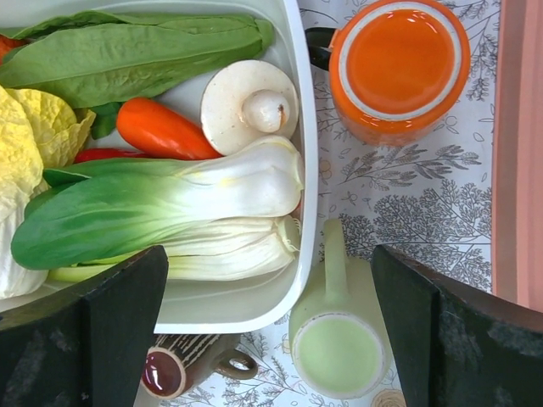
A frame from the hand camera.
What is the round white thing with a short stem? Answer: A mushroom
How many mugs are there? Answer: Three
Not the pixel distance, the real one: how far is the surface at x=422, y=330 from the surface at x=294, y=292? Answer: 15.2 cm
Find the distance between the orange mug @ x=398, y=64 and the camera. Answer: 22.2 cm
From the surface at x=424, y=253, how far is the pale green mug @ x=336, y=339? Answer: 12.6 cm
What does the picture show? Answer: A gripper's dark fingers are over a table with a patterned cloth, a white tub of vegetables and several mugs.
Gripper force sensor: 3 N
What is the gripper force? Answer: The gripper force is 3 N.
